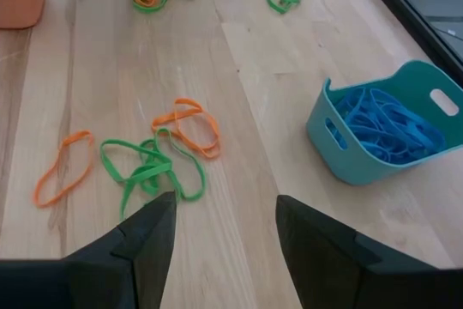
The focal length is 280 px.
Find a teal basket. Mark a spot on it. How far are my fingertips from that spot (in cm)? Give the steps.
Where the fingertips would meet: pixel (229, 203), depth ≈ 10.9 cm
Teal basket: pixel (354, 166), depth ≈ 24.4 cm
Ahead = object depth - fingertip depth = 24.4 - 10.9 = 13.5 cm
Right of the fingertips ≈ 12.4 cm
Down from the fingertips ≈ -1.0 cm
Straight-line distance = sqrt(ahead^2 + right^2 + down^2) = sqrt(13.5^2 + 12.4^2 + (-1.0)^2) = 18.4 cm
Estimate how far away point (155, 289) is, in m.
0.08
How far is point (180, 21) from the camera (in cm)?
36.8
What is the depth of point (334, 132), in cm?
26.1
